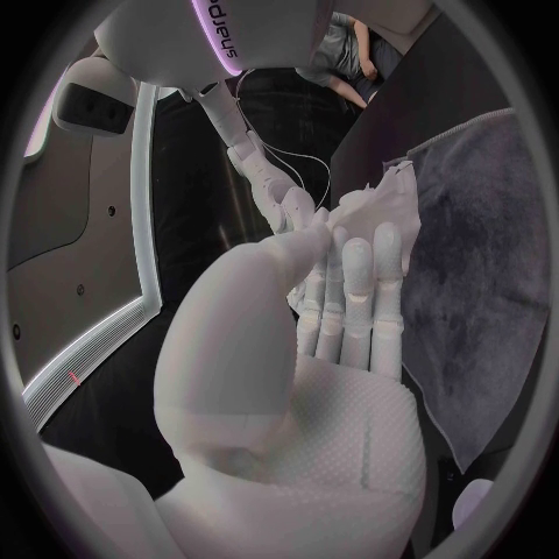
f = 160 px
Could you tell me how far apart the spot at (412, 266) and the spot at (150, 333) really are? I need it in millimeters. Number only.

1547

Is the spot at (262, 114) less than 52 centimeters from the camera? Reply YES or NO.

NO.

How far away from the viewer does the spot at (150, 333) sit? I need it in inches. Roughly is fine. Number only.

39

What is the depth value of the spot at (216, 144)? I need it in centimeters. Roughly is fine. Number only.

104

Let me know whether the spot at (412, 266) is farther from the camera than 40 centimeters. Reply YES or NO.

NO.

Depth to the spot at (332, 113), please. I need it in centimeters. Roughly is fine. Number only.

103

